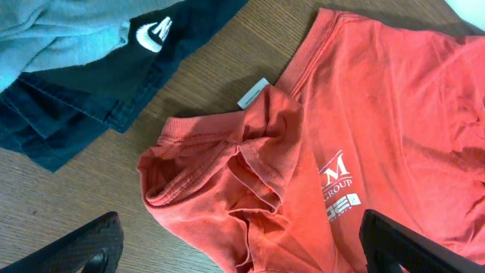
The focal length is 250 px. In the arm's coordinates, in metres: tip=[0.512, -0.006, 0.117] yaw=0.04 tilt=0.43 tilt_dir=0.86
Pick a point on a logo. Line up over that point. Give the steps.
Logo: at (161, 30)
Spot straight below the gripper: (202, 162)
Offset right in the image ≈ -0.027 m
Offset up in the image ≈ 0.090 m
Image right, in the arm's axes = (cos(yaw), sin(yaw)) = (cos(0.04), sin(0.04)) = (0.999, 0.040)
Image up, in the arm's axes = (-sin(yaw), cos(yaw)) = (-0.040, 0.999)
Move = offset right × image right + offset up × image up = -0.027 × (0.999, 0.040) + 0.090 × (-0.040, 0.999) = (-0.031, 0.089) m
Goal = tip + move = (0.512, -0.006) + (-0.031, 0.089) = (0.481, 0.083) m
Distance to move = √((-0.031)² + 0.089²) = 0.094 m
Lined up before moving (within 0.02 m)? 0.094 ≥ 0.02, so no
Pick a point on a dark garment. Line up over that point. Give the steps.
Dark garment: at (56, 117)
Spot straight below the gripper: (202, 162)
Offset right in the image ≈ -0.094 m
Offset up in the image ≈ 0.036 m
Image right, in the arm's axes = (cos(yaw), sin(yaw)) = (cos(0.04), sin(0.04)) = (0.999, 0.040)
Image up, in the arm's axes = (-sin(yaw), cos(yaw)) = (-0.040, 0.999)
Move = offset right × image right + offset up × image up = -0.094 × (0.999, 0.040) + 0.036 × (-0.040, 0.999) = (-0.095, 0.032) m
Goal = tip + move = (0.512, -0.006) + (-0.095, 0.032) = (0.417, 0.026) m
Distance to move = √((-0.095)² + 0.032²) = 0.100 m
Lined up before moving (within 0.02 m)? 0.100 ≥ 0.02, so no
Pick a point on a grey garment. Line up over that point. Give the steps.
Grey garment: at (59, 33)
Spot straight below the gripper: (202, 162)
Offset right in the image ≈ -0.073 m
Offset up in the image ≈ 0.078 m
Image right, in the arm's axes = (cos(yaw), sin(yaw)) = (cos(0.04), sin(0.04)) = (0.999, 0.040)
Image up, in the arm's axes = (-sin(yaw), cos(yaw)) = (-0.040, 0.999)
Move = offset right × image right + offset up × image up = -0.073 × (0.999, 0.040) + 0.078 × (-0.040, 0.999) = (-0.076, 0.075) m
Goal = tip + move = (0.512, -0.006) + (-0.076, 0.075) = (0.436, 0.069) m
Distance to move = √((-0.076)² + 0.075²) = 0.107 m
Lined up before moving (within 0.02 m)? 0.107 ≥ 0.02, so no
